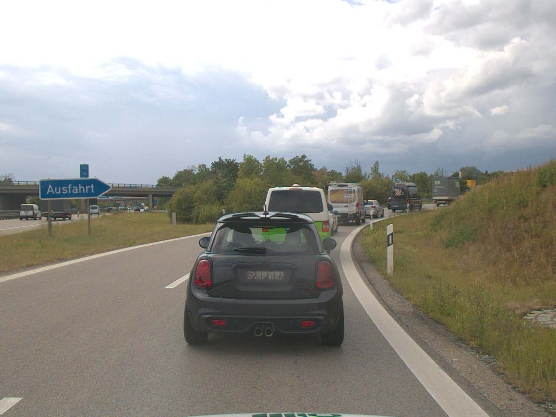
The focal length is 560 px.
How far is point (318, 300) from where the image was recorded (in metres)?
5.77

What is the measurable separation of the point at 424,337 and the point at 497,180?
25.5m

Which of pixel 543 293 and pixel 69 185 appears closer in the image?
pixel 543 293

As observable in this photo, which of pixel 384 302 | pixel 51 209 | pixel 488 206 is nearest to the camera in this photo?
pixel 384 302

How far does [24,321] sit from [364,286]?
5.92 meters

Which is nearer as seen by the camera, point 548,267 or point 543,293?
point 543,293

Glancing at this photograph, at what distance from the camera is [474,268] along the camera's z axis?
51.5 feet

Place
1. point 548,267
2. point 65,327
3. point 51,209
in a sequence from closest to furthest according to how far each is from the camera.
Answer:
point 65,327, point 548,267, point 51,209

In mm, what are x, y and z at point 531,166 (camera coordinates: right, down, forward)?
(10993, -1730, 24603)

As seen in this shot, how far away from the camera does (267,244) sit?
7.82 metres

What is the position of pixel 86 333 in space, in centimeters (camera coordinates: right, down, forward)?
(-229, 143, 668)

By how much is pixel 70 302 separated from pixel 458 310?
580 cm

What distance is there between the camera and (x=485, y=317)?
7.13 m

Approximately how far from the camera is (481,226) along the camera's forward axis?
20.5 meters

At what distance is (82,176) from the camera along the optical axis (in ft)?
91.6

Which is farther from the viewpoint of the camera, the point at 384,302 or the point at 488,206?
the point at 488,206

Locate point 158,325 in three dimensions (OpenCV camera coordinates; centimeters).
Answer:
(-151, 141, 707)

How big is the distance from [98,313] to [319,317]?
3.65 m

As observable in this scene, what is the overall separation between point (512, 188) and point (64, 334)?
19.6 m

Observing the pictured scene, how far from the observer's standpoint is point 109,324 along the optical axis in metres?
7.12

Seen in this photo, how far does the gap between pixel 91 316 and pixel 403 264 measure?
7.93 m

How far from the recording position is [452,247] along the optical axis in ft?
63.8

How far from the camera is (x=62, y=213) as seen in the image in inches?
2361
